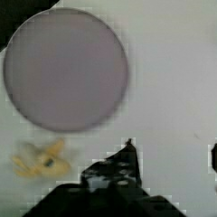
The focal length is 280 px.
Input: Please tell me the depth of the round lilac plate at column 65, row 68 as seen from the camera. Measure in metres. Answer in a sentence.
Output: The estimated depth of the round lilac plate at column 65, row 68 from the camera is 0.522 metres.
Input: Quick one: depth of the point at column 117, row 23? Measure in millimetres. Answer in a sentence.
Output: From the lens, the point at column 117, row 23 is about 533 millimetres away.
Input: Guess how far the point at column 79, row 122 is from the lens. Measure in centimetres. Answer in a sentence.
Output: From the viewpoint of this photo, the point at column 79, row 122 is 53.0 centimetres away.
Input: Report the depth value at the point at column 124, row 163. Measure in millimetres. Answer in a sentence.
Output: Looking through the camera, the point at column 124, row 163 is about 132 millimetres away.
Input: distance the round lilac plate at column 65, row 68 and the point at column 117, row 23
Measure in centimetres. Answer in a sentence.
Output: Measured point to point, the round lilac plate at column 65, row 68 and the point at column 117, row 23 are 13.2 centimetres apart.
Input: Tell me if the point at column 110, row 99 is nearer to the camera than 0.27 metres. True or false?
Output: false
